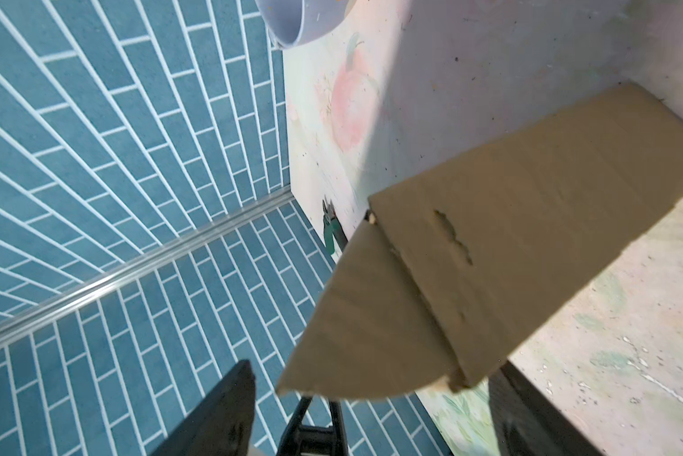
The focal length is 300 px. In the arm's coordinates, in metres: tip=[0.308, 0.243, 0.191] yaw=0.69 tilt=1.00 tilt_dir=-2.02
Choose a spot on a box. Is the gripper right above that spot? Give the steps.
Box: pixel (483, 240)
Where the gripper would land: (637, 149)
Error right in the picture ≈ -0.001 m
Error up in the picture ≈ 0.027 m (measured parallel to the ground, though from here the point appears below the landing spot)
Picture right, in the arm's axes = (cos(yaw), sin(yaw)) = (cos(0.69), sin(0.69)) = (0.771, 0.637)
Picture up, in the arm's axes = (-sin(yaw), cos(yaw)) = (-0.637, 0.771)
Move = error right × picture right + error up × picture up = -0.001 × (0.771, 0.637) + 0.027 × (-0.637, 0.771) = (-0.018, 0.020) m
Target = tip + move = (0.308, 0.243) + (-0.018, 0.020) = (0.290, 0.263) m
Distance to move = √((-0.018)² + 0.020²) = 0.027 m
Lined up (within 0.02 m)? 0.027 ≥ 0.02, so no
